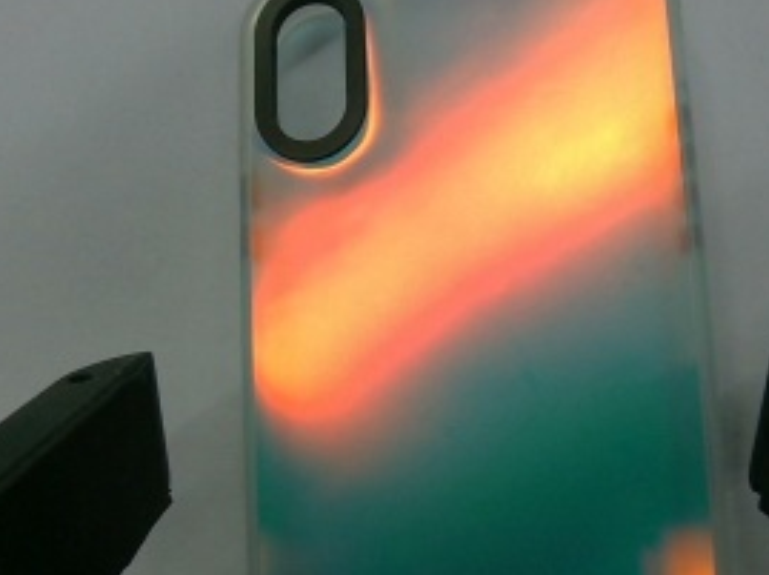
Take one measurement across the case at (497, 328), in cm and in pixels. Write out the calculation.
Physical size ≈ 7.9 cm
Edge pixels: (247, 334), (701, 324)
Apparent size = √((701 - 247)² + (334 - 324)²) = 454 px
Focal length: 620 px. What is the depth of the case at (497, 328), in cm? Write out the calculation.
Depth = focal length · physical size / apparent size = 620 · 7.9 / 454 = 10.8 cm
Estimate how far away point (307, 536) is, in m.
0.11
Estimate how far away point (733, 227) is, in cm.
10.6
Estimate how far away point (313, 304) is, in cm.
11.2
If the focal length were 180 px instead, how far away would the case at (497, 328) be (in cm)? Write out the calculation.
Depth = focal length · physical size / apparent size = 180 · 7.9 / 454 = 3.1 cm
